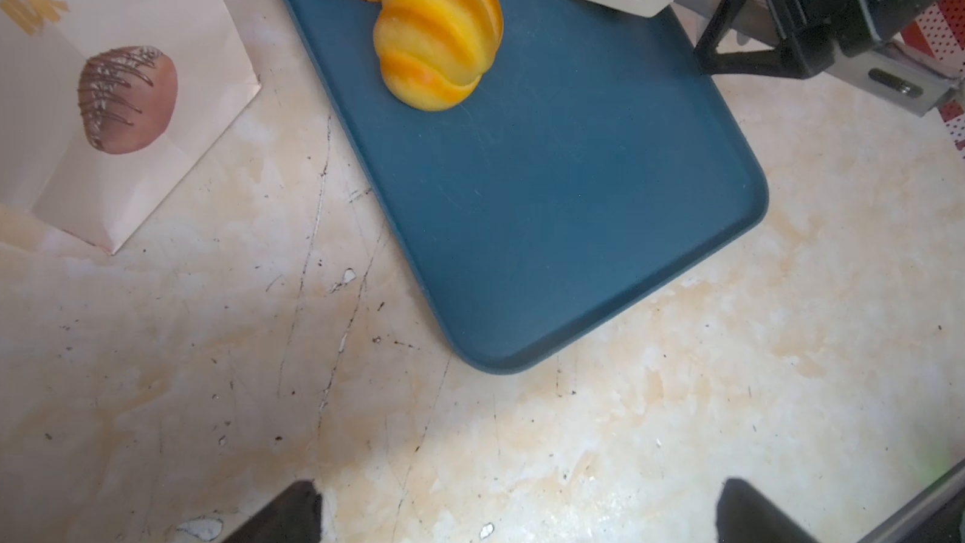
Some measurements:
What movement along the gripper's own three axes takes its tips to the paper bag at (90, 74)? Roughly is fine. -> Left by 0.15 m / up by 0.08 m / forward by 0.10 m
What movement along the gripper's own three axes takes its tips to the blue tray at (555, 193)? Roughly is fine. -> Right by 0.03 m / up by 0.01 m / forward by 0.19 m
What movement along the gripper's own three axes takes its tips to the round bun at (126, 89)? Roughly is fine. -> Left by 0.15 m / up by 0.07 m / forward by 0.12 m
